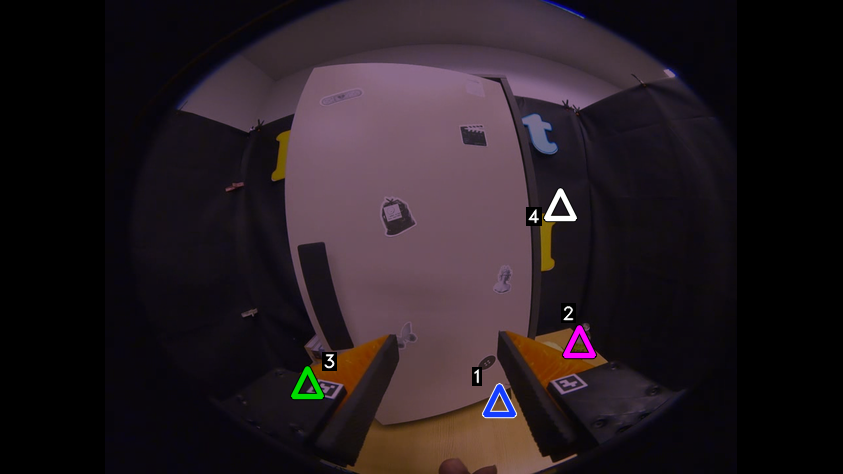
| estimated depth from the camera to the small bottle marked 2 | 45 cm |
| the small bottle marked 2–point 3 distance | 71 cm |
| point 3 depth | 7 cm |
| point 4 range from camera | 85 cm |
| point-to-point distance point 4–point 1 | 96 cm |
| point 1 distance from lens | 41 cm |
